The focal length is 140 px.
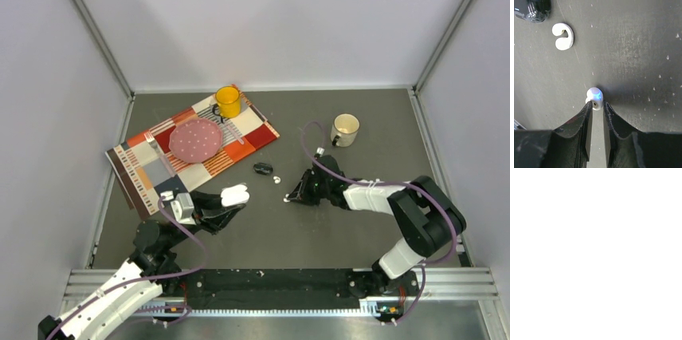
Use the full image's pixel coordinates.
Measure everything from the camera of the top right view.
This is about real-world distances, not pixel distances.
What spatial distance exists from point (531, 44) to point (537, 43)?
18mm

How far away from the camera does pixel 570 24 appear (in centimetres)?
14.3

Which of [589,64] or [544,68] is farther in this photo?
[544,68]

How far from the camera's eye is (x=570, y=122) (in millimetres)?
87

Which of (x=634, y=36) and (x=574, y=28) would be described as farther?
(x=574, y=28)

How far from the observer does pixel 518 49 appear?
0.258 metres

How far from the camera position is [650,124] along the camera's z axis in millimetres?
126

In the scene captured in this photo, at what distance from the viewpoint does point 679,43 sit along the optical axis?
86mm

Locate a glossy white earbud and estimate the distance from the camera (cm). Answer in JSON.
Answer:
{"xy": [595, 97], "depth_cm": 14.3}

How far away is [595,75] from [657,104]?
69 mm

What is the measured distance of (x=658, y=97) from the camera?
11.0 centimetres

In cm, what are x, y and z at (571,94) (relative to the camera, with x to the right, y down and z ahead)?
(-3.7, 1.5, 19.6)

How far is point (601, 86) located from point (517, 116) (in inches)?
18.69

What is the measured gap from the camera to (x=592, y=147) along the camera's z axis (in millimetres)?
218

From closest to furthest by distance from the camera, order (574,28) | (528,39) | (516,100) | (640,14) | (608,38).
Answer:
(640,14)
(608,38)
(574,28)
(528,39)
(516,100)

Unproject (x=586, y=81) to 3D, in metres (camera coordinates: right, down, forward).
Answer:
(-0.014, -0.003, 0.163)

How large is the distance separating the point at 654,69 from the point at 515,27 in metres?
0.233

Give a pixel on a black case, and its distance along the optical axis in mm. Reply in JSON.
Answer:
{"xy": [529, 8], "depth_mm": 140}

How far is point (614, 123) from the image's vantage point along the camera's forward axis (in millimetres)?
86
